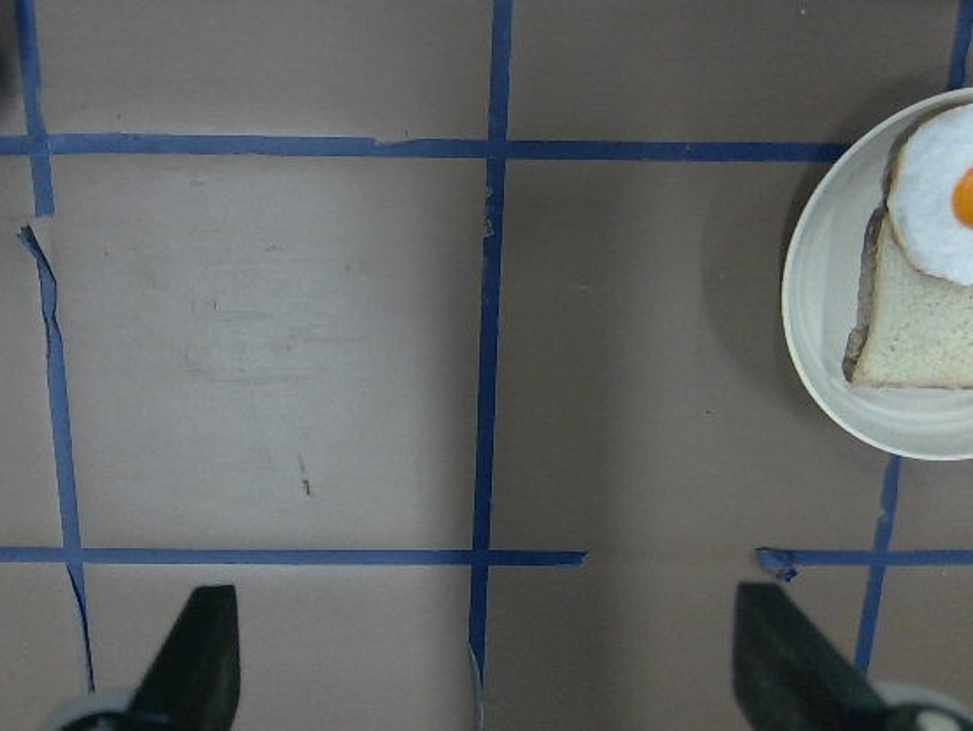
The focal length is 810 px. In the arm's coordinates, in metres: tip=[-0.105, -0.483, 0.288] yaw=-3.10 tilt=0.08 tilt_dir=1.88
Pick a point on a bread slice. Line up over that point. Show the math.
Bread slice: at (912, 336)
Going straight down, the gripper lands at: (430, 318)
Error right in the picture ≈ 0.259 m
Error up in the picture ≈ -0.014 m
Picture right, in the arm's axes = (cos(yaw), sin(yaw)) = (cos(-3.10), sin(-3.10)) = (-0.999, -0.042)
Picture up, in the arm's axes = (-sin(yaw), cos(yaw)) = (0.042, -0.999)
Move = error right × picture right + error up × picture up = 0.259 × (-0.999, -0.042) + (-0.014) × (0.042, -0.999) = (-0.259, 0.003) m
Goal = tip + move = (-0.105, -0.483) + (-0.259, 0.003) = (-0.364, -0.480) m
Length of the move = √((-0.259)² + 0.003²) = 0.259 m
Already lined up (within 0.02 m)? 0.259 ≥ 0.02, so no
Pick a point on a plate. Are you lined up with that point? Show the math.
Plate: at (908, 422)
Going straight down, the gripper lands at: (430, 318)
Error right in the picture ≈ 0.267 m
Error up in the picture ≈ -0.066 m
Picture right, in the arm's axes = (cos(yaw), sin(yaw)) = (cos(-3.10), sin(-3.10)) = (-0.999, -0.042)
Picture up, in the arm's axes = (-sin(yaw), cos(yaw)) = (0.042, -0.999)
Move = error right × picture right + error up × picture up = 0.267 × (-0.999, -0.042) + (-0.066) × (0.042, -0.999) = (-0.270, 0.055) m
Goal = tip + move = (-0.105, -0.483) + (-0.270, 0.055) = (-0.375, -0.428) m
Length of the move = √((-0.270)² + 0.055²) = 0.276 m
Lined up (within 0.02 m)? 0.276 ≥ 0.02, so no
